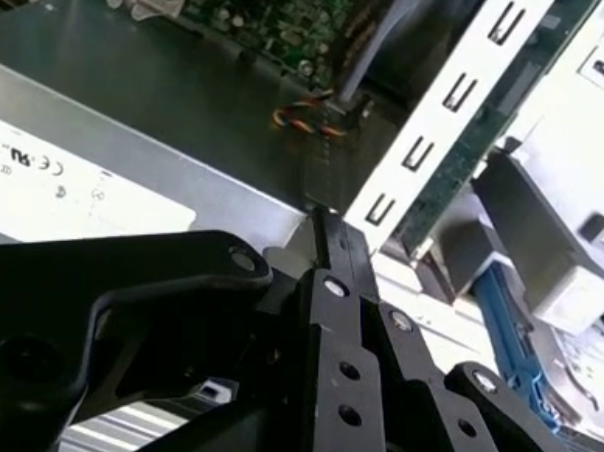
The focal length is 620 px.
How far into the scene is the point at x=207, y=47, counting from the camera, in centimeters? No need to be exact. 33 cm.
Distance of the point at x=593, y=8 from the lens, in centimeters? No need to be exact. 26 cm.
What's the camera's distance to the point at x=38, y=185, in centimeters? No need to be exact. 22 cm.
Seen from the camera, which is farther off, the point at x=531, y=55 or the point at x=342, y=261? The point at x=531, y=55.
